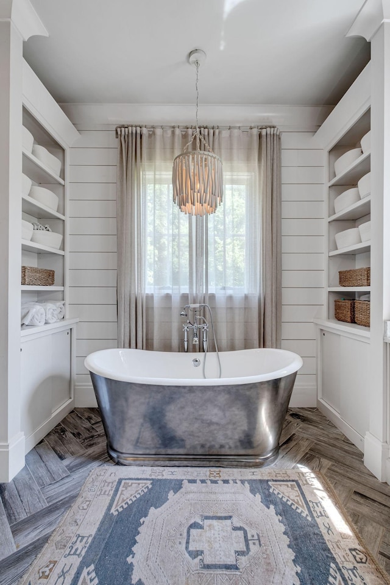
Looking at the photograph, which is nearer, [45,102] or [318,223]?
[45,102]

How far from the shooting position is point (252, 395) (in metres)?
1.76

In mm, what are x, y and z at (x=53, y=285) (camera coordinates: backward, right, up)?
(-2668, -1262, 63)

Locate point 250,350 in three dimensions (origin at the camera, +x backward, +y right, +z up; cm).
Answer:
(-250, 46, -49)

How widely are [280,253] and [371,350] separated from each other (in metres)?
1.11

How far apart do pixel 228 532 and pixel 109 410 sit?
907mm

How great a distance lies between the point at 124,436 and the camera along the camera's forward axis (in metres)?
1.83

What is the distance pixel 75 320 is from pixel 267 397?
1.81 meters

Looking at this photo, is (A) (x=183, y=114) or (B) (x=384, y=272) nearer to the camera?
(B) (x=384, y=272)

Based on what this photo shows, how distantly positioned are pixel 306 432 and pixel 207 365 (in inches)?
35.6

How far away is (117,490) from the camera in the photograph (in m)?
1.61

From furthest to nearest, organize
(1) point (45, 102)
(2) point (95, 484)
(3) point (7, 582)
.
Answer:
(1) point (45, 102)
(2) point (95, 484)
(3) point (7, 582)

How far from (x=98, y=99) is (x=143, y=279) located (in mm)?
1642

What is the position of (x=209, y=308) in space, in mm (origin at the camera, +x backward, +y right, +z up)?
(-2568, 123, -139)

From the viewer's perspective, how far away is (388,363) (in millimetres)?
1715

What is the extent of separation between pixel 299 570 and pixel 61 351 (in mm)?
2126

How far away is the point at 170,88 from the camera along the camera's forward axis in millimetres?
2475

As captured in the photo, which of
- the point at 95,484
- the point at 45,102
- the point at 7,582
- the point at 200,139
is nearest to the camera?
the point at 7,582

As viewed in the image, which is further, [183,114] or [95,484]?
[183,114]

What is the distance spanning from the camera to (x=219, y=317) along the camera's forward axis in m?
2.67

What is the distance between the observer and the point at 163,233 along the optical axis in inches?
104

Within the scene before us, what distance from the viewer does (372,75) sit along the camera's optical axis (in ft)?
5.98

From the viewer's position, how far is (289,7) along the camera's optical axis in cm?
176
